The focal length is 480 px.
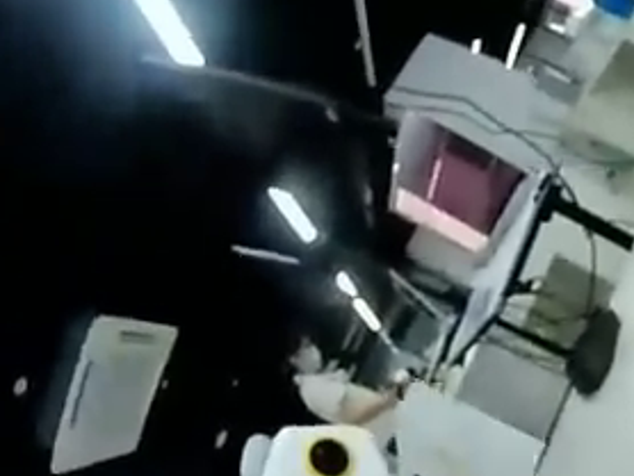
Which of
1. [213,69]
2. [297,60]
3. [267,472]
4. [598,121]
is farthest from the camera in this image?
[297,60]

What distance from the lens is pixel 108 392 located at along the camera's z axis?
8.399 feet

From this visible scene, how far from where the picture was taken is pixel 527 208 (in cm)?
67.5

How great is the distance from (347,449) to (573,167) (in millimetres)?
4249

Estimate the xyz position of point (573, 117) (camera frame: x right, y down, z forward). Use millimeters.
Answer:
(1800, -986, 3154)

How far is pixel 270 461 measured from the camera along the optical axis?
23.2cm

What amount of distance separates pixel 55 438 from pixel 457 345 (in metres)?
2.470

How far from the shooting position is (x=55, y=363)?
236.4 cm

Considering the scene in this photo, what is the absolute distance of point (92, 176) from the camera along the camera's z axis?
2.246m

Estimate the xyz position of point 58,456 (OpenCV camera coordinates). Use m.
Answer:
(-1.554, 1.070, 2.262)

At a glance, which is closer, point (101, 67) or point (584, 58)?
point (101, 67)

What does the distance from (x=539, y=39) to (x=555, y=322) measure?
430.7cm

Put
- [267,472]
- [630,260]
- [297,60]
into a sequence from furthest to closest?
[297,60], [630,260], [267,472]

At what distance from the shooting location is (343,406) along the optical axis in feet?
7.175

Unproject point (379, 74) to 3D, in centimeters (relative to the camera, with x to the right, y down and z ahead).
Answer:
(52.7, -164.6, 460.8)

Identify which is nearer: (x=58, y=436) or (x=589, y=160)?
(x=58, y=436)

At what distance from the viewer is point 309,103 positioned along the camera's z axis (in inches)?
25.47

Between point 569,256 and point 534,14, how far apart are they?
4575 millimetres

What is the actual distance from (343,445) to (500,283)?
455 mm

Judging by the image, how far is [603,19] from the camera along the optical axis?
2466 millimetres

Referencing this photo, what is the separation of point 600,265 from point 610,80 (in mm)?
2001

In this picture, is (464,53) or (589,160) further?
(464,53)

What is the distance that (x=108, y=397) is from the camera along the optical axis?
2575 mm
